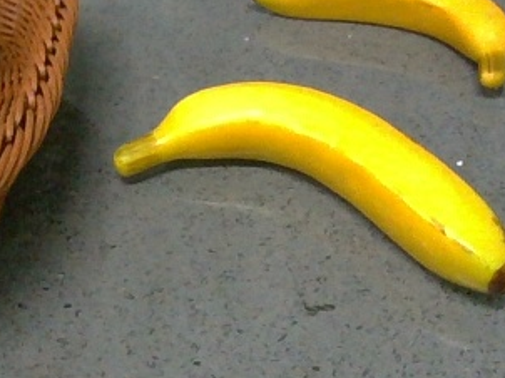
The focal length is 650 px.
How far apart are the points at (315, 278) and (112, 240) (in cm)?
9.7
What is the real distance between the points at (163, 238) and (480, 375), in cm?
14.8
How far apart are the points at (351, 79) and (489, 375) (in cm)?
21.1
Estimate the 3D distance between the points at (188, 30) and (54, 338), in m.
0.261
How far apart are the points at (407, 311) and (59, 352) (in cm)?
14.2
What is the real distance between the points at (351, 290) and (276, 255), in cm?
3.8
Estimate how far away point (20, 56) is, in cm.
41.3
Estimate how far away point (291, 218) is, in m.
0.315
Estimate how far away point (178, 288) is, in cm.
28.2
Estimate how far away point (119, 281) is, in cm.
28.5
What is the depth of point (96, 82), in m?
0.420
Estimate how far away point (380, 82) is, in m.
0.418
